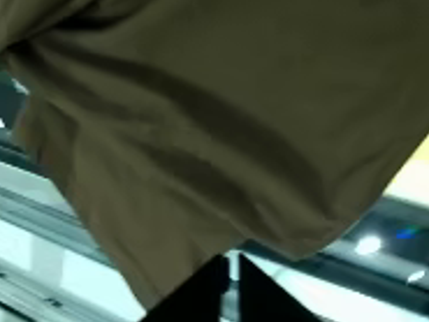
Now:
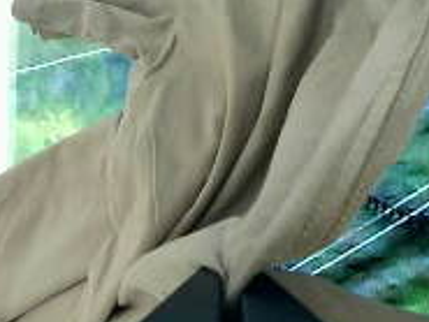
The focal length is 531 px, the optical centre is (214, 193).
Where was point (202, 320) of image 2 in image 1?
on the gripper
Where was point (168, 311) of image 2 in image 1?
on the gripper
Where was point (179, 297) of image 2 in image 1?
on the gripper
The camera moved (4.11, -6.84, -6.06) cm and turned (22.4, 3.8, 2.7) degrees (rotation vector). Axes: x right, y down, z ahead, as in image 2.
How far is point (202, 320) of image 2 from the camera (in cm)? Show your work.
In image 1: it moves with the camera, so can't triangulate
Estimated depth ≈ 14.3 cm
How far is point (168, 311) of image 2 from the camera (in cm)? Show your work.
In image 1: it moves with the camera, so can't triangulate
Estimated depth ≈ 14.8 cm
